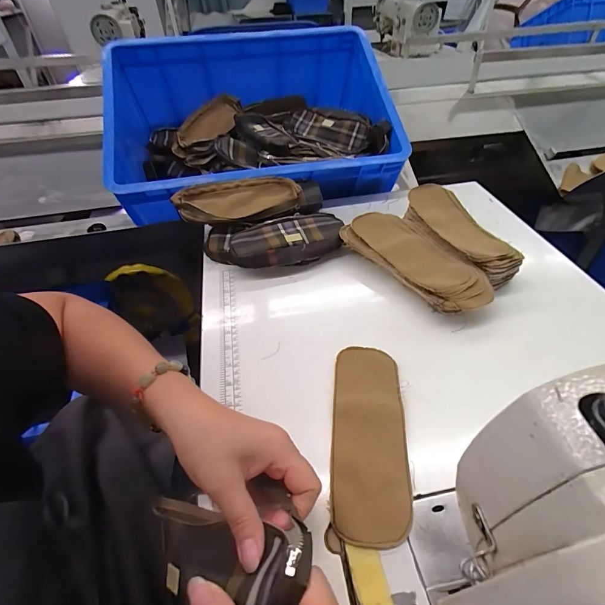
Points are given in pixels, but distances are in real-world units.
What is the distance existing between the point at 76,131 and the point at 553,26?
5.341 feet

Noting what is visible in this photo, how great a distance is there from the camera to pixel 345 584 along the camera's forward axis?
258mm

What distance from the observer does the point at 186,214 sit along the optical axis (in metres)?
0.525

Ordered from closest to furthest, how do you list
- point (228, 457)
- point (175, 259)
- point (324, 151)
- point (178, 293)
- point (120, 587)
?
point (228, 457), point (120, 587), point (324, 151), point (178, 293), point (175, 259)

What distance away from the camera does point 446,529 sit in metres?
0.281

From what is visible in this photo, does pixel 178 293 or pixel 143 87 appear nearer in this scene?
pixel 143 87

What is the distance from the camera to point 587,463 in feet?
0.354

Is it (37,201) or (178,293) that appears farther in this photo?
(178,293)

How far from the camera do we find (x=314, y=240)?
531 mm

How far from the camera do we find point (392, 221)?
53.1 centimetres

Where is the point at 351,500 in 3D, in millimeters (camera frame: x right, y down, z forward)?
(41, 167, 292)

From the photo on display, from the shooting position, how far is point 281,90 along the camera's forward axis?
805 mm

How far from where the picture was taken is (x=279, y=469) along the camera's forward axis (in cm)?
25.9

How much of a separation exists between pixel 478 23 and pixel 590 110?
0.738m

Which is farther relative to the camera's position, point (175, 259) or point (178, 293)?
point (175, 259)

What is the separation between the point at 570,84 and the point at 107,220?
4.175 ft

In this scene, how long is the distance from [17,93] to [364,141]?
0.781m

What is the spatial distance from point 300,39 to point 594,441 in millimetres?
838

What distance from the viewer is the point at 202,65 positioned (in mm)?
721

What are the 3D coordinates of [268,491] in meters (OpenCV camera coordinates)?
(-0.026, 0.143, 0.265)

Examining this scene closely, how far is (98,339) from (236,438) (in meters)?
0.178

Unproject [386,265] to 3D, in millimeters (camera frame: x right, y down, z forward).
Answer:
(115, -50, 477)

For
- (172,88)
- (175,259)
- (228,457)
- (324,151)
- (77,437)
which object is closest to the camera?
(228,457)
